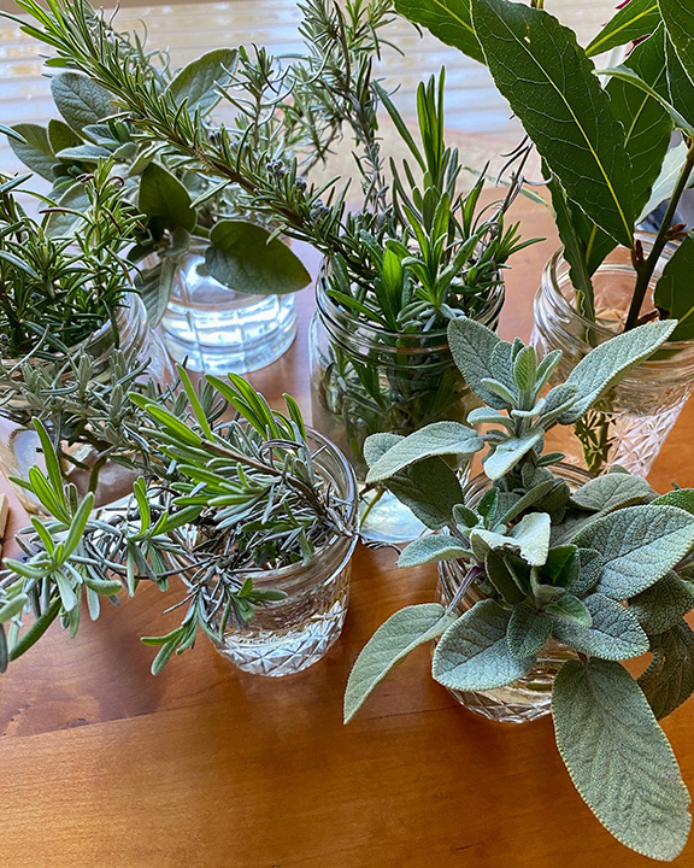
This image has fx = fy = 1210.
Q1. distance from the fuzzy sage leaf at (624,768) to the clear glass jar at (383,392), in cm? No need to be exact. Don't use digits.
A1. Eighteen centimetres

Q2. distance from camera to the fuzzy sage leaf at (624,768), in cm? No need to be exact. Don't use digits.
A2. Thirty-six centimetres

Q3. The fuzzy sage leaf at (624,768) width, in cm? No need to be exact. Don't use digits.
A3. Three centimetres

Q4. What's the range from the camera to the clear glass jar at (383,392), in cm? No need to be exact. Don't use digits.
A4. Forty-eight centimetres

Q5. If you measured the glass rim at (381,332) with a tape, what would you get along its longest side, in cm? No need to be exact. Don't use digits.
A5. Seven centimetres

